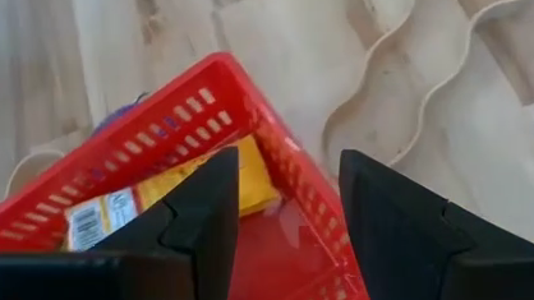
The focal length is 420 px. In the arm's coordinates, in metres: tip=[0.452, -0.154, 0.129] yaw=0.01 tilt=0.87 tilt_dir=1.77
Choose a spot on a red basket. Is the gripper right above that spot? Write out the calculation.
Red basket: pixel (297, 287)
Going straight down, the gripper lands at: (317, 239)
Offset right in the picture: about -0.012 m
Offset up in the picture: about -0.020 m
Picture right, in the arm's axes = (cos(yaw), sin(yaw)) = (cos(0.01), sin(0.01)) = (1.000, 0.010)
Picture up, in the arm's axes = (-sin(yaw), cos(yaw)) = (-0.010, 1.000)
Move = offset right * picture right + offset up * picture up = -0.012 * (1.000, 0.010) + (-0.020) * (-0.010, 1.000) = (-0.012, -0.020) m
New position = tip + move = (0.452, -0.154) + (-0.012, -0.020) = (0.440, -0.174) m
Length of the move = sqrt((-0.012)^2 + (-0.020)^2) = 0.023 m
Lined up (within 0.02 m)? 0.023 >= 0.02, so no
